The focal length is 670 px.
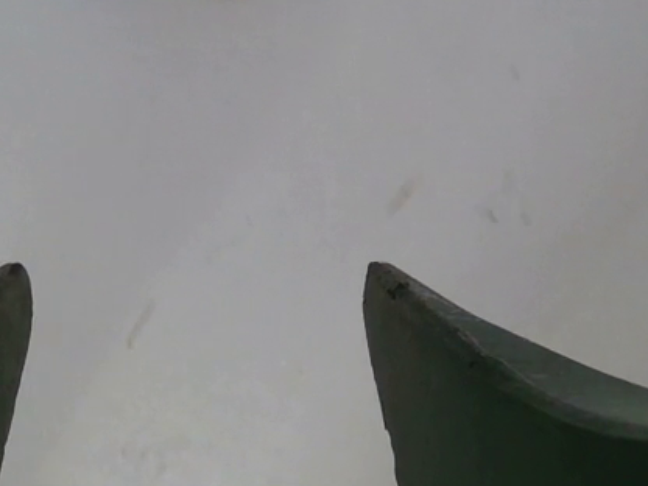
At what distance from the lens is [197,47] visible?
0.288 m

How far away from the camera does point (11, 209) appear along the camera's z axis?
0.282 m

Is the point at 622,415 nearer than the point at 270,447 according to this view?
Yes

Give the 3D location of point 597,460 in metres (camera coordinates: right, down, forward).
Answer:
(0.025, 0.020, 0.069)

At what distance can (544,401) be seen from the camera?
82 mm

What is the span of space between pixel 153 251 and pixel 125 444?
0.336ft

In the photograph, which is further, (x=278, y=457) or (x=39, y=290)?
(x=278, y=457)

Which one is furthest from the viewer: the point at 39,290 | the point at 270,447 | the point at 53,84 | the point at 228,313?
the point at 270,447

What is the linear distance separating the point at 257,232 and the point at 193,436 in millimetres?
111

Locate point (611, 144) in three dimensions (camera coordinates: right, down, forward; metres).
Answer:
(0.141, -0.050, 0.362)

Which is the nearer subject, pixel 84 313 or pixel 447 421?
pixel 447 421

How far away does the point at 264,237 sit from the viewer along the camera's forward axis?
32.2 cm

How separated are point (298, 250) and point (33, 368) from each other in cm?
14.0

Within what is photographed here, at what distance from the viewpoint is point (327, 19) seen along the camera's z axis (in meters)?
0.302

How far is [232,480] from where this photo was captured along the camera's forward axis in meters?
0.355

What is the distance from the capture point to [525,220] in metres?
0.361

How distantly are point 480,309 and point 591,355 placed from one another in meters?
0.074

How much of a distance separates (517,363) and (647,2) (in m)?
0.309

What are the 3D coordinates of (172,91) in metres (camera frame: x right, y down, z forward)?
(-0.068, -0.068, 0.290)

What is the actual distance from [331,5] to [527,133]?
0.118m

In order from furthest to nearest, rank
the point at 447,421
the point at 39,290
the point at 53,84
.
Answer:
the point at 39,290 → the point at 53,84 → the point at 447,421

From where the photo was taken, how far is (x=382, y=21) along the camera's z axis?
12.18 inches

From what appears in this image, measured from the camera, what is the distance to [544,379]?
3.57 inches
